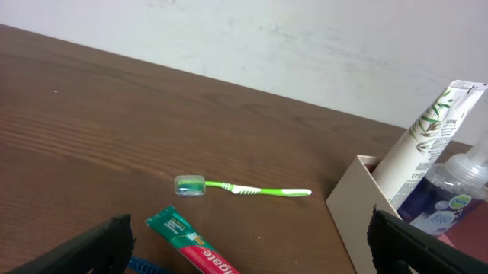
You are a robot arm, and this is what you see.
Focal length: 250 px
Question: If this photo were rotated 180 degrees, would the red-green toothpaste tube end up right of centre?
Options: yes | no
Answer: yes

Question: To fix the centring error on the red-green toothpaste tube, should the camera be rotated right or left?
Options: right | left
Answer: left

